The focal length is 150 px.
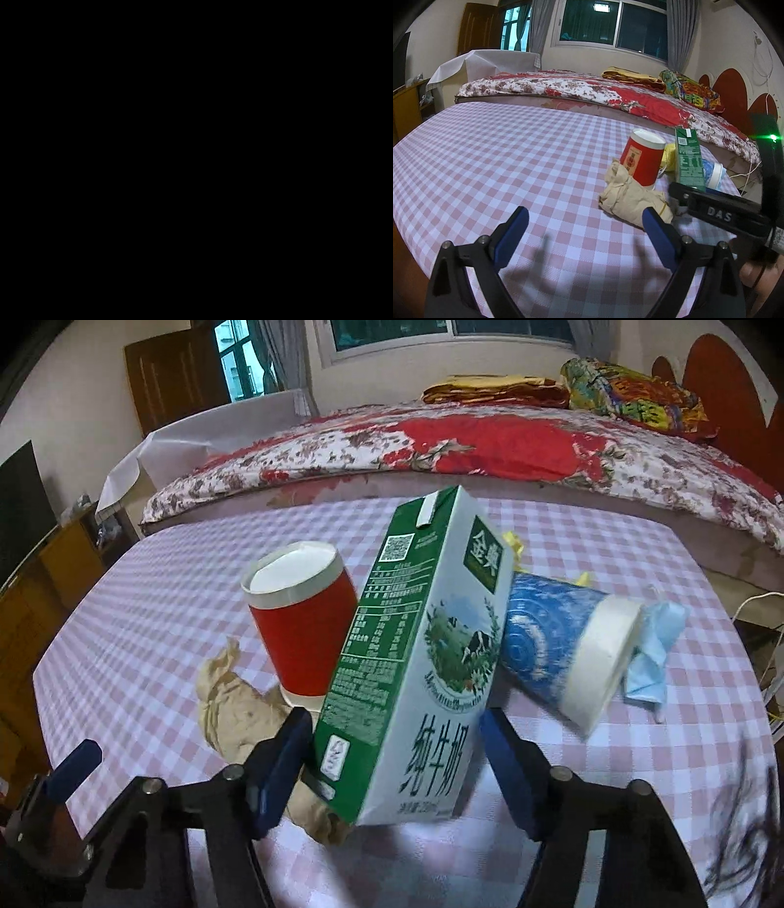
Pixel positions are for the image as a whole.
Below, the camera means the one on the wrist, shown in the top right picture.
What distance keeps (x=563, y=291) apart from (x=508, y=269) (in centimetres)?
5.8

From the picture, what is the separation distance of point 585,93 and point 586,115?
86 mm

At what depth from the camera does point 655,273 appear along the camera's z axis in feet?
0.389

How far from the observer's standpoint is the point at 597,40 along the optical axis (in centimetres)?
150.5

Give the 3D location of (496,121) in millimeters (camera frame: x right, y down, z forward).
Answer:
(-253, -131, 366)

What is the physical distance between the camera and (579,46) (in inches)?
61.69

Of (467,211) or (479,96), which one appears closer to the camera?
(467,211)

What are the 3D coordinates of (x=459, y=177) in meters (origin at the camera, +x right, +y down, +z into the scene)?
(-0.208, 0.018, 0.186)

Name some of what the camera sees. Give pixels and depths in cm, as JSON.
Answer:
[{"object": "pink checked table", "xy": [490, 159], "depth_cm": 23.5}, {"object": "red paper cup", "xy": [642, 161], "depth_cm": 18.7}, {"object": "yellow scrap", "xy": [670, 156], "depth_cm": 24.7}, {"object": "red floral cover", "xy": [588, 88], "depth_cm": 48.1}]

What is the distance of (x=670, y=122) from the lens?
1.475 ft

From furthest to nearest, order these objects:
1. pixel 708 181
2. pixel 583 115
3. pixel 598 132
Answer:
1. pixel 583 115
2. pixel 598 132
3. pixel 708 181

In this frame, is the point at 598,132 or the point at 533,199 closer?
the point at 533,199

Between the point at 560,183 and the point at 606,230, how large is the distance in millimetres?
96

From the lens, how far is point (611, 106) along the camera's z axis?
0.472m

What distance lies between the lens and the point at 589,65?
5.542 feet

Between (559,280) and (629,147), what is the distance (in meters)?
0.179

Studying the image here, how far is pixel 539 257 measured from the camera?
0.126 m

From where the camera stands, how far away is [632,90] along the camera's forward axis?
649 millimetres
